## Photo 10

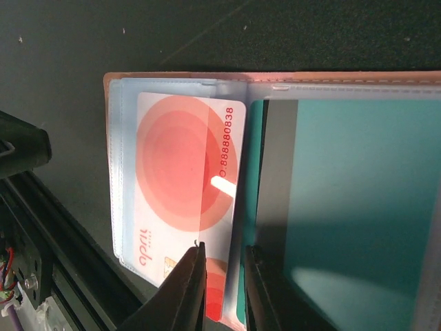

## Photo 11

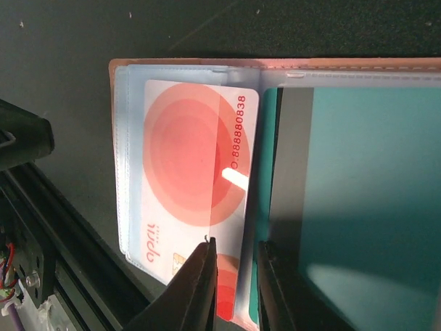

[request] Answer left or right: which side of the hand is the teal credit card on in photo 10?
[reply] right
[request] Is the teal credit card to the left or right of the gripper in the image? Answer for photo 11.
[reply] right
